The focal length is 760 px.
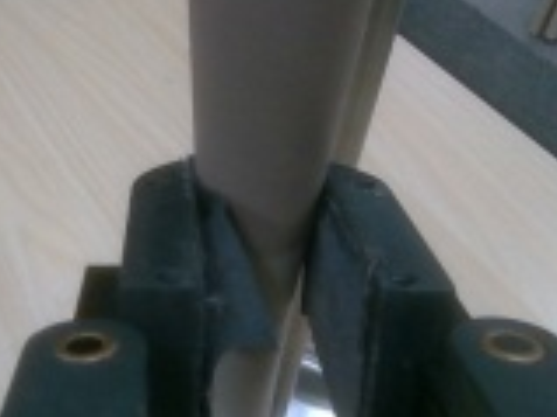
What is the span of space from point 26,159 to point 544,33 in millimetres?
1681

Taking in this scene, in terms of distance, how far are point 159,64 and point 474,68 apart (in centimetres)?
139.8

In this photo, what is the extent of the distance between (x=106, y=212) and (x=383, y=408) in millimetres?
393

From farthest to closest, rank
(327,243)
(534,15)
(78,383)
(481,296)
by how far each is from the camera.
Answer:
1. (534,15)
2. (481,296)
3. (327,243)
4. (78,383)

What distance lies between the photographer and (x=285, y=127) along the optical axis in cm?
8.4

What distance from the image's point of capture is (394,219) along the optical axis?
0.09 m

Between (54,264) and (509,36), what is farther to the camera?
(509,36)

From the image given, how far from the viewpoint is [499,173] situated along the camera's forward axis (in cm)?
54.2

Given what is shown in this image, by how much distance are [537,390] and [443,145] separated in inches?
19.62

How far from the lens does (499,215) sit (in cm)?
51.2

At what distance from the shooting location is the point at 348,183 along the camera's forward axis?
98 mm

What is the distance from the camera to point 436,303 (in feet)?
0.25

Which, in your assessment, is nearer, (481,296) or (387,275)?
(387,275)

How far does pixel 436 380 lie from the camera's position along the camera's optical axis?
77 millimetres

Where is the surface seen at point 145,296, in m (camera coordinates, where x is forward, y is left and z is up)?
(0.073, 0.013, -0.008)

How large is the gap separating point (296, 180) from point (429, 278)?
0.067 ft

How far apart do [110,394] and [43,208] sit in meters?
0.41

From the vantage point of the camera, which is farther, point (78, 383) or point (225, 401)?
point (225, 401)

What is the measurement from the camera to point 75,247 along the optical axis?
433 mm

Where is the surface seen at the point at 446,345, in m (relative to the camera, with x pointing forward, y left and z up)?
(0.075, -0.016, -0.013)

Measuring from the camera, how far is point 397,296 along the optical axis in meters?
0.08

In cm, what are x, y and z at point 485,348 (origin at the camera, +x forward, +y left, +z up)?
(7.3, -1.8, -1.3)

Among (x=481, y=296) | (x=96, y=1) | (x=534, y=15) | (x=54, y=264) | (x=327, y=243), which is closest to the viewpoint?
(x=327, y=243)
